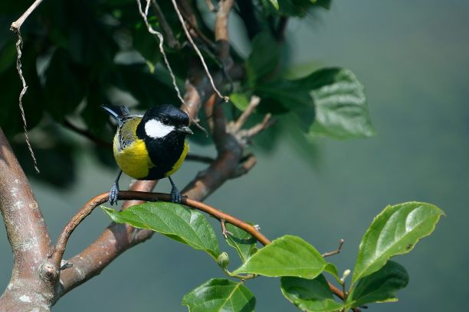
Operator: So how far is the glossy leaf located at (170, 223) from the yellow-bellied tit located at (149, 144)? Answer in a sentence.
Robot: The estimated distance from the yellow-bellied tit located at (149, 144) to the glossy leaf located at (170, 223) is 14.2 cm.
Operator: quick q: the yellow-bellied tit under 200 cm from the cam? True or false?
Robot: True.
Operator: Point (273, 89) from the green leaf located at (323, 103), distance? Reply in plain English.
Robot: Straight-line distance, point (273, 89) to the green leaf located at (323, 103): 4.8 cm.
